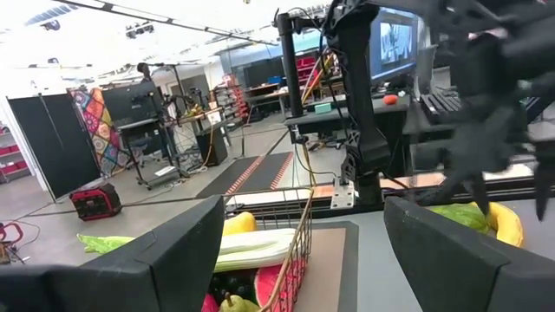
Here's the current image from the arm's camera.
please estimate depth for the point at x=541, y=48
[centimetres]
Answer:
roughly 23.8 centimetres
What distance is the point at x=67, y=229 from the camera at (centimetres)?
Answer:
roughly 338.6 centimetres
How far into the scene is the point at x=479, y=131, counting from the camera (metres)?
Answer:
roughly 0.280 metres
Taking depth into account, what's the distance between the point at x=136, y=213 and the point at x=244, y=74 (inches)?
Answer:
roughly 119.9 inches
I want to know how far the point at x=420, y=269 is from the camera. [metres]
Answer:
roughly 0.084 metres
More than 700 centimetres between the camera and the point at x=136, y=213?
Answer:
no
